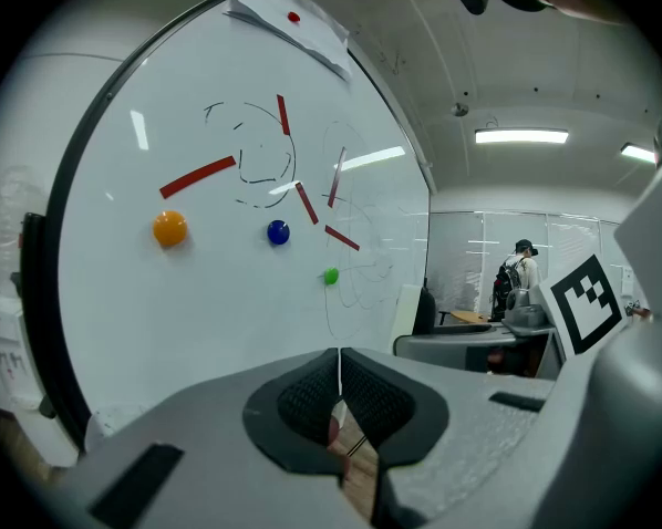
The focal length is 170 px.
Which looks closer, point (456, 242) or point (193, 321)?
point (193, 321)

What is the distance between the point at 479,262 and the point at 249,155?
3.225 m

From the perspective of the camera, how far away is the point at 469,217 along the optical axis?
7.592 feet

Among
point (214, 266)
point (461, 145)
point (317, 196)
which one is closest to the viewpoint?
point (214, 266)

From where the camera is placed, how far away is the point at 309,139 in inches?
8.69

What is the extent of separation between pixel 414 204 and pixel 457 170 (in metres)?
2.881

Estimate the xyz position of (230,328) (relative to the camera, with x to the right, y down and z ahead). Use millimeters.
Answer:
(-111, 70, 163)

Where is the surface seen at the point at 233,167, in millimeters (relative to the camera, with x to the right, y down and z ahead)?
(-105, -104, 151)

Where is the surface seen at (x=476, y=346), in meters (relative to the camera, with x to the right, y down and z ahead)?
(0.102, 0.058, 0.087)

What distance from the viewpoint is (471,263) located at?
7.428ft

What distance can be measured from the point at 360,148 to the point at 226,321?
0.396 metres

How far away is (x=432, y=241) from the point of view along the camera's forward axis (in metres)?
2.678

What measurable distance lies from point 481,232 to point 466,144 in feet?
4.800

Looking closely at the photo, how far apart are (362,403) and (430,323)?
4.62 inches

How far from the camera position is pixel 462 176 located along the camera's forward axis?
2361 millimetres

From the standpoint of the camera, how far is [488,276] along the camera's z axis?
2.069 metres

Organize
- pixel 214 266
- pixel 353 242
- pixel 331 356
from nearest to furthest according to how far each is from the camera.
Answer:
pixel 331 356 → pixel 214 266 → pixel 353 242

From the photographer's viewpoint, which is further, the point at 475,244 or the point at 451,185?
the point at 451,185

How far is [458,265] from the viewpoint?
2.384 meters

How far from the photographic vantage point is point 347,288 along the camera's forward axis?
321 millimetres

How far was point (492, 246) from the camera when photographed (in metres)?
2.068

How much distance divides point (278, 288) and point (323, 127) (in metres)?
0.270

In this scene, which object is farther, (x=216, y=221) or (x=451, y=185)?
(x=451, y=185)
